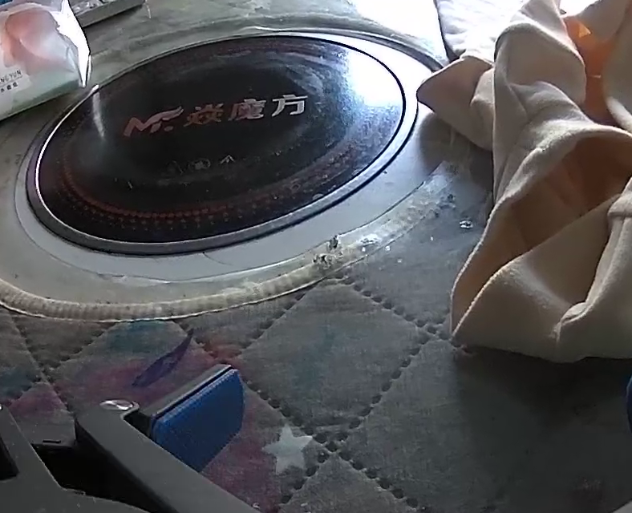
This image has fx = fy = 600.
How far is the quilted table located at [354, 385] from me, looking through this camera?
about 19.6 centimeters
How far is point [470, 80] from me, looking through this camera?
about 27.4 centimeters
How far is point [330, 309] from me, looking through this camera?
about 22.1 centimeters
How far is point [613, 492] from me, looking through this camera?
about 15.1 centimeters
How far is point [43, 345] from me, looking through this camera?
about 23.1 centimeters
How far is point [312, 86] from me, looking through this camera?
about 36.3 centimeters
